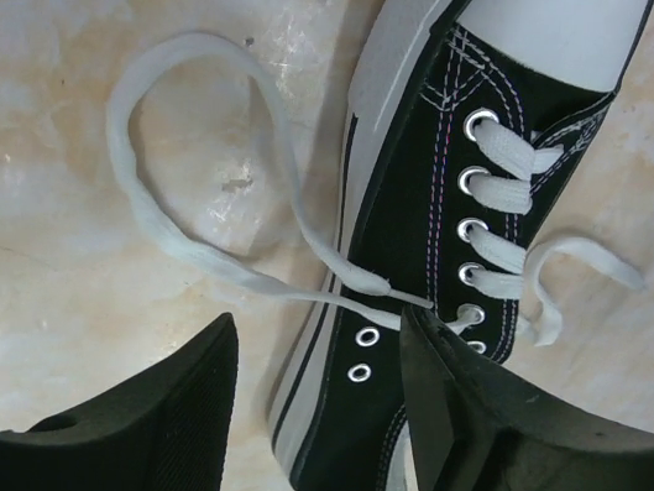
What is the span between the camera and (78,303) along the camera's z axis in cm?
17.5

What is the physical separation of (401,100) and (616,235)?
183mm

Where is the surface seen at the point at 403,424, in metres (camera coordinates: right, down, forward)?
(0.031, 0.072, 0.214)

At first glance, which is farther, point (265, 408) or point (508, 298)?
point (265, 408)

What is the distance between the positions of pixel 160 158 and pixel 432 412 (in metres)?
0.11

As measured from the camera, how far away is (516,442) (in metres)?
0.06

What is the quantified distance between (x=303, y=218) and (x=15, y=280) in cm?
9.3

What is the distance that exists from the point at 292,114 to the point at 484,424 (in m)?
0.12

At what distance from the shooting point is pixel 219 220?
17.9 cm

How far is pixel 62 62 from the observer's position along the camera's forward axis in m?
0.14

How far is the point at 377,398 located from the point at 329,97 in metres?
0.12

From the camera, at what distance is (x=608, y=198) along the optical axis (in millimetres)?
254

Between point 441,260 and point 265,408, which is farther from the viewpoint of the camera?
point 265,408

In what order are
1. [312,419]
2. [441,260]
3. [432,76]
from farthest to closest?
[312,419] > [441,260] > [432,76]

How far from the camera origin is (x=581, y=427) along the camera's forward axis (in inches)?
2.84

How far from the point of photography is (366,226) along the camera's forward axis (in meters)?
0.17

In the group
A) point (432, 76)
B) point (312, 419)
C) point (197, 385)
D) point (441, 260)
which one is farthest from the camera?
point (312, 419)

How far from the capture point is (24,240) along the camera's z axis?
0.16 meters

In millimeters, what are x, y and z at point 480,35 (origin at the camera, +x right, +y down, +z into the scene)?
(39, -54, 136)

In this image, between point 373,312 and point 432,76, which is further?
point 373,312

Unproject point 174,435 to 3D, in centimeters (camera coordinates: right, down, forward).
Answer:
(-2.2, 2.8, 7.8)

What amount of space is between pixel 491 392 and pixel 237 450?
0.631 ft

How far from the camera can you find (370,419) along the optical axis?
0.695 ft
